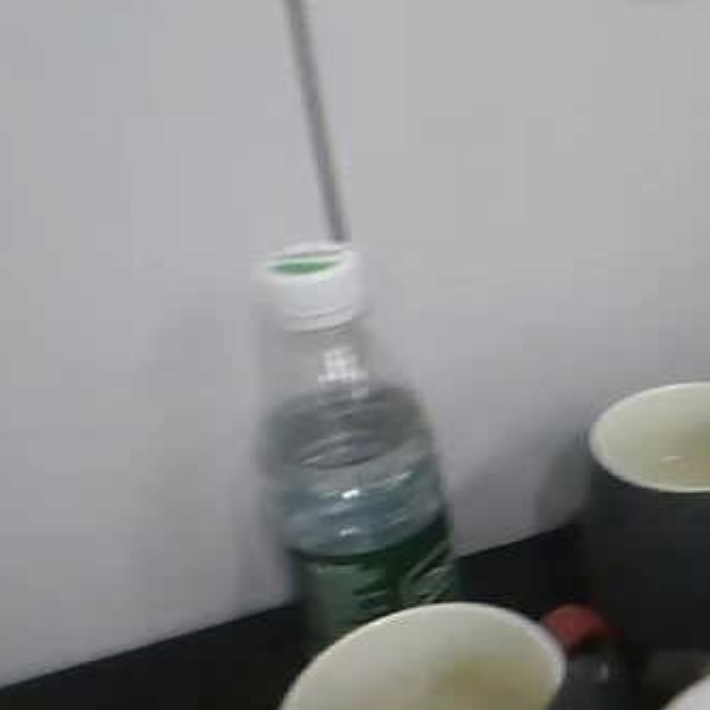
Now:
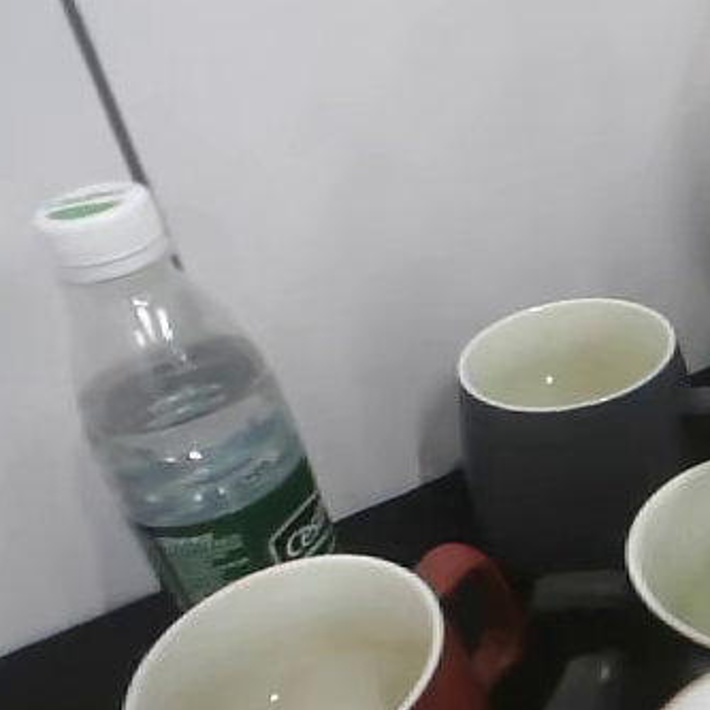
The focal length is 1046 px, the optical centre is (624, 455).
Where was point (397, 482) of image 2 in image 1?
[515, 528]
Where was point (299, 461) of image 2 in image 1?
[440, 507]
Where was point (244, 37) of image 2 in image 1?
[446, 119]
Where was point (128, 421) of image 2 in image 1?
[298, 453]
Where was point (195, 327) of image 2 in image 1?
[371, 377]
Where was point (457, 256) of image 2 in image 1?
[600, 330]
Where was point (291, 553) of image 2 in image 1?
[423, 590]
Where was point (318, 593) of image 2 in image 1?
[451, 638]
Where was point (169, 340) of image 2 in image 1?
[350, 389]
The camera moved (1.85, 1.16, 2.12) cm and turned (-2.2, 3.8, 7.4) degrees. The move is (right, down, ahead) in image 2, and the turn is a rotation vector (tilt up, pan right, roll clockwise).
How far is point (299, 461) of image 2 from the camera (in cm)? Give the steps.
Same point in image 1: (440, 507)
Lens distortion: small
Without the rotation = (440, 507) rotated by (2.2, -3.8, -7.4) degrees = (374, 495)
Shift in x = 374 - 299 = 75 px
Pixels from centre = 374 - 624 = -250 px
Depth = (focal length · move right - pixels from centre · move ahead) / shift = (1046 · 1.85 - (-250) · 2.12) / 75 = (1935.1 - (-530)) / 75 = 2465.1 / 75 = 32.9 cm
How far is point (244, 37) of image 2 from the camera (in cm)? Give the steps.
Same point in image 1: (446, 119)
Lens distortion: small
Without the rotation = (446, 119) rotated by (2.2, -3.8, -7.4) degrees = (325, 100)
Shift in x = 325 - 244 = 81 px
Pixels from centre = 325 - 624 = -299 px
Depth = (focal length · move right - pixels from centre · move ahead) / shift = (1046 · 1.85 - (-299) · 2.12) / 81 = (1935.1 - (-633.88)) / 81 = 2568.98 / 81 = 31.7 cm
